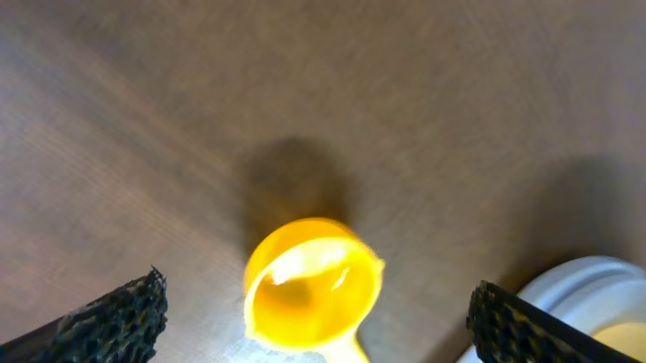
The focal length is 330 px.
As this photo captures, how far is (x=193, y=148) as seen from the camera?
0.502ft

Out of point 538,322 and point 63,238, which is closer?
point 538,322

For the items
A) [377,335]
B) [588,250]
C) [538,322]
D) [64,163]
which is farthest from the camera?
[588,250]

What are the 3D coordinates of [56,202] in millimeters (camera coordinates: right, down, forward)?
(-118, 9, 142)

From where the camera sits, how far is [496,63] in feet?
0.61

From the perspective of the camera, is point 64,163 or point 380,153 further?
point 380,153

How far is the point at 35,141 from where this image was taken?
0.445 ft

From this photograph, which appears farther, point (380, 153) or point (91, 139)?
point (380, 153)

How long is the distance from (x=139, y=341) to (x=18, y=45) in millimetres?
127

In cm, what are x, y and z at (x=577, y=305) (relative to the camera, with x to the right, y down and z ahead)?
(15.9, 7.7, 20.2)

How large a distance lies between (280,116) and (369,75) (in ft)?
0.17

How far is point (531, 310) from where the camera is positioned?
7.5cm

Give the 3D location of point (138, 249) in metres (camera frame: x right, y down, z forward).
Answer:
(-0.089, 0.032, 0.156)

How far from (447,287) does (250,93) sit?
0.564ft

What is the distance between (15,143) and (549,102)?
0.28m

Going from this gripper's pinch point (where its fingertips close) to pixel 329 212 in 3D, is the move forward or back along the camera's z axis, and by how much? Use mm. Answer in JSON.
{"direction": "forward", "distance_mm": 84}

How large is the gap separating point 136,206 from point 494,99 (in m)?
0.20

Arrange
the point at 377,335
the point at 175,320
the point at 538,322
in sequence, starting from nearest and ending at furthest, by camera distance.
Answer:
1. the point at 538,322
2. the point at 175,320
3. the point at 377,335

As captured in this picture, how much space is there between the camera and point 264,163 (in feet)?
0.54

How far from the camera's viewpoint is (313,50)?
0.16 meters

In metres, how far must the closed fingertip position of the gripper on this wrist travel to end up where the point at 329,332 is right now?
0.09

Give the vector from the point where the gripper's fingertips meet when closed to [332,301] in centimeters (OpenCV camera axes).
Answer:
(0.6, 3.1, 8.1)

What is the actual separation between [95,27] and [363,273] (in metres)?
0.16

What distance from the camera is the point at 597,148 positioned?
224 mm

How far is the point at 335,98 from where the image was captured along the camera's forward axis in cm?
16.6

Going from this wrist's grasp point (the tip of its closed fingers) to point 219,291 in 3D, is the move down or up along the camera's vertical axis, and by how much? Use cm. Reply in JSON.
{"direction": "down", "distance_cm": 2.4}

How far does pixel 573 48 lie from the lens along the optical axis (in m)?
0.20
